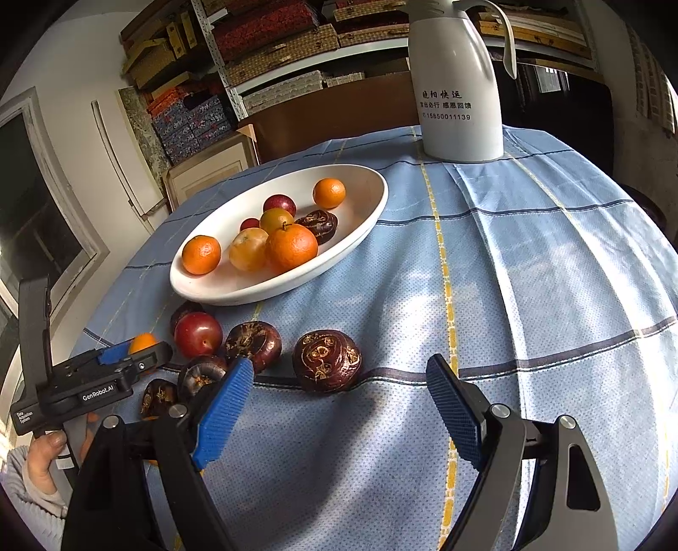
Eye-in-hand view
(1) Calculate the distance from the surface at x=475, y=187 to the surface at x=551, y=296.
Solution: roughly 18.0 cm
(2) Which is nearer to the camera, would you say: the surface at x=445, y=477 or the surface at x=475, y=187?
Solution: the surface at x=445, y=477
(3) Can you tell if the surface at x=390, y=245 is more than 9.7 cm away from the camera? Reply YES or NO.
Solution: YES
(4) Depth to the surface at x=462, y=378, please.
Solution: roughly 13.1 cm
